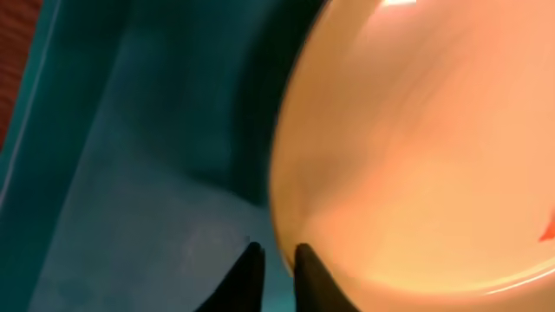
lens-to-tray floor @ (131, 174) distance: 10.4 cm
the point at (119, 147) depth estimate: 10.0 cm
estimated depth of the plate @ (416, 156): 10.3 cm
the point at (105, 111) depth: 9.6 cm
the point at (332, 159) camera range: 10.0 cm
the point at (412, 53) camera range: 9.0 cm
